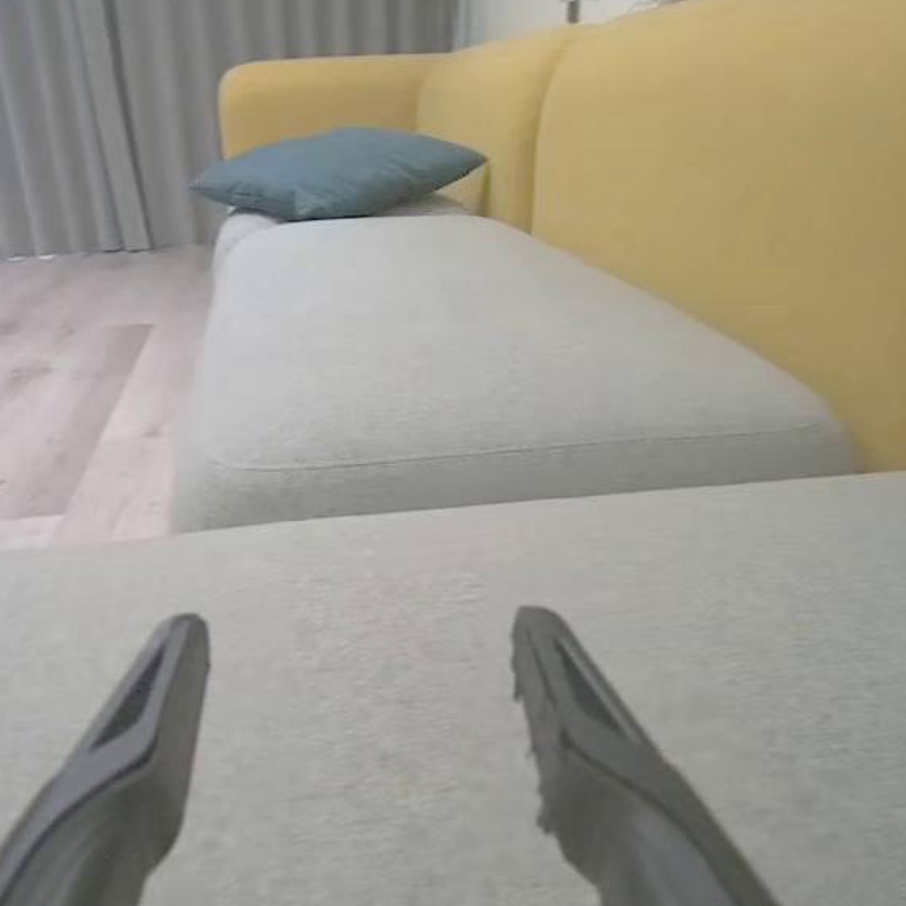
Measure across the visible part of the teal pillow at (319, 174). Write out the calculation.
Actual span ≈ 65.5 cm
Opposite edges: (192, 185), (484, 161)
Apparent span = sqrt((484 - 192)^2 + (185 - 161)^2) = 293 px
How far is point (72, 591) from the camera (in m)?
0.370
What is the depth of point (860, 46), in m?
0.648
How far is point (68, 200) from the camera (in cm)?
336.3
